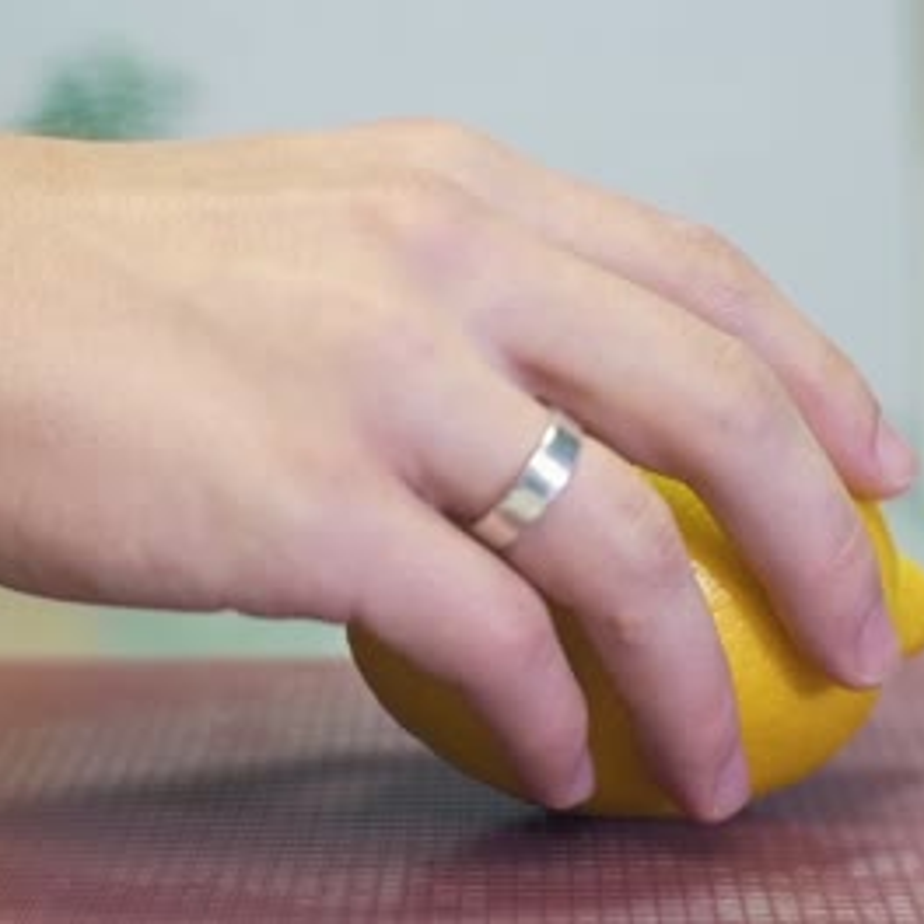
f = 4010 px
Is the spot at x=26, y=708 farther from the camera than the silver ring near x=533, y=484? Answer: yes
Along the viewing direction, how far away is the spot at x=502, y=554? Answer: 0.576 m
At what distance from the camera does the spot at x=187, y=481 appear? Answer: 0.560 m
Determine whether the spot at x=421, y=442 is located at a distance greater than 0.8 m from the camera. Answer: no
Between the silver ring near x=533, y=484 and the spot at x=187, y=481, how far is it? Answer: 0.049 m
